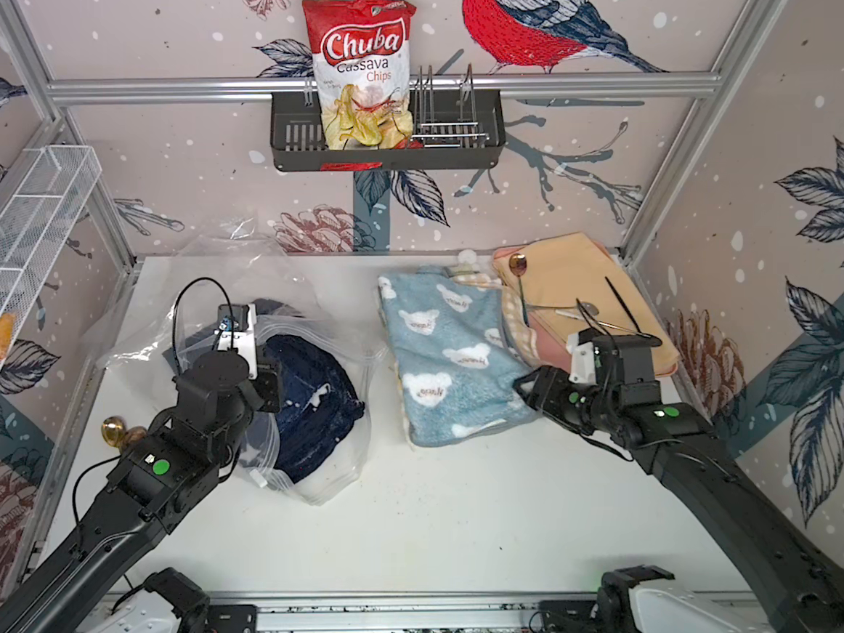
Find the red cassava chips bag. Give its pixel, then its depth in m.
(359, 43), 0.831 m
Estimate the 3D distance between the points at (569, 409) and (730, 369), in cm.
46.0
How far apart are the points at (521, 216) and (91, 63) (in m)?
0.929
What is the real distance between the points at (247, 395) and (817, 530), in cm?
87.4
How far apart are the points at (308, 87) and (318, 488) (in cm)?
68.3
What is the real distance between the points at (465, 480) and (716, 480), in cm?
43.5
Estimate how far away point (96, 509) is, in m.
0.482
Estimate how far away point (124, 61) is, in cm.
92.1
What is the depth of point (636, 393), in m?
0.635
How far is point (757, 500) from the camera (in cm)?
49.2
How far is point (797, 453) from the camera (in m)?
0.824
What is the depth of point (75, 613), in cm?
44.3
